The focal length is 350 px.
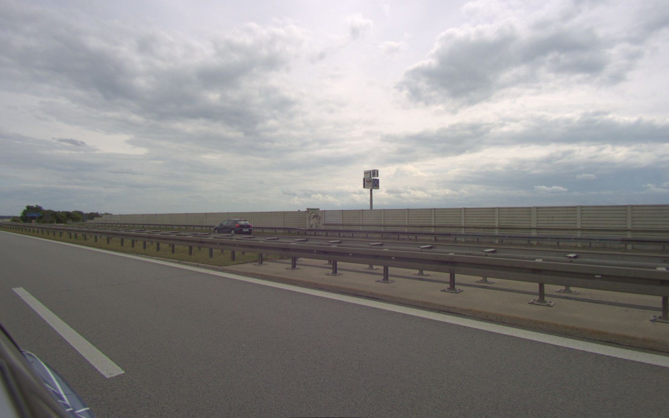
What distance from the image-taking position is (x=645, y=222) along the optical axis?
16.3m

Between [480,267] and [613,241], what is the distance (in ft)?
50.2

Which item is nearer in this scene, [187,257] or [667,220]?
[187,257]

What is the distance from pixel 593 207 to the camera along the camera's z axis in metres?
17.6

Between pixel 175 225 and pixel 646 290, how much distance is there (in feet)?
171

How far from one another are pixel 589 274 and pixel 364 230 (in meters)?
22.6

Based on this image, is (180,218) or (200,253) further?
(180,218)

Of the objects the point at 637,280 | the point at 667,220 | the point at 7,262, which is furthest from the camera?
the point at 667,220

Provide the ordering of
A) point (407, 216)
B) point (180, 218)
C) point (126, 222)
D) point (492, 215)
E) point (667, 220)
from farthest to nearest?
point (126, 222) → point (180, 218) → point (407, 216) → point (492, 215) → point (667, 220)

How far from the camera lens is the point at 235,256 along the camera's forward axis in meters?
11.8

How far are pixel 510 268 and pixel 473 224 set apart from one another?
1769 centimetres

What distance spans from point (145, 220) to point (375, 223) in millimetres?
45019

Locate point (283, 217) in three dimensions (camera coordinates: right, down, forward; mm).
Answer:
(-4514, 943, 34253)

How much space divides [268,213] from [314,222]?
7.11 metres

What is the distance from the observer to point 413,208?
24.2 m

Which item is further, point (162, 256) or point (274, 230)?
point (274, 230)

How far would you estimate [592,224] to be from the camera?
1760 cm

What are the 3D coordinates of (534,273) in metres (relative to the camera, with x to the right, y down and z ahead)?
(2.84, 0.88, 4.80)

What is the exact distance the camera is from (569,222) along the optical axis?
18.3m

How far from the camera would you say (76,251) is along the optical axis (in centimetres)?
1497

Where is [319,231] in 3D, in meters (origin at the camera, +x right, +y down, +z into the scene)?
(-0.81, 1.92, 28.58)

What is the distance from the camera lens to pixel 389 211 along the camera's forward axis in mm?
25588

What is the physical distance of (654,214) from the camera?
16.1 m
